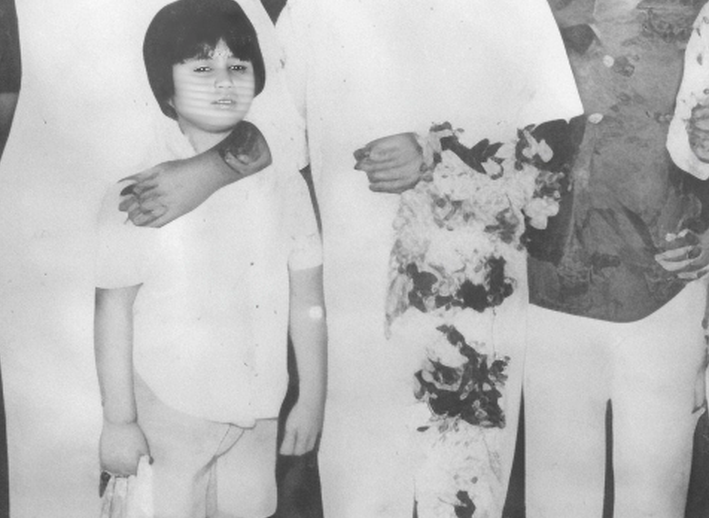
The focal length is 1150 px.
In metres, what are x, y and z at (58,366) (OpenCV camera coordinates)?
(-0.42, 0.15, 1.68)

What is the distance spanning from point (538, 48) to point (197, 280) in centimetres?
59

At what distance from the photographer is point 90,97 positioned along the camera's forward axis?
1.65 metres

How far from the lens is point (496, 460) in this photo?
167cm

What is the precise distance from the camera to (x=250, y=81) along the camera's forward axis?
1651 millimetres

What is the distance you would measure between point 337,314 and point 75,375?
1.25 feet

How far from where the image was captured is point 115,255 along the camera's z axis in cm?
166

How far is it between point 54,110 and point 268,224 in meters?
0.34

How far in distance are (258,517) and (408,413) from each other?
26cm

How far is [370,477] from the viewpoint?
5.52 ft

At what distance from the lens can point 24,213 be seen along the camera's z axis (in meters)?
1.67

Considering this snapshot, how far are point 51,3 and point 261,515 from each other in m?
0.79

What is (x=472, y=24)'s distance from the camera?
1.64 m

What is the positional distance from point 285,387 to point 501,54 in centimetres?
57

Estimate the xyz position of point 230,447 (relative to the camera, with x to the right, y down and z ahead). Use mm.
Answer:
(-176, 269, 1683)

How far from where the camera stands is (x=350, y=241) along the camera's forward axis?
167 centimetres

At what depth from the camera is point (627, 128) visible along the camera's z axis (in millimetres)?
1637

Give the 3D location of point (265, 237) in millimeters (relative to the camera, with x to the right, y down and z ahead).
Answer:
(-126, -32, 1667)
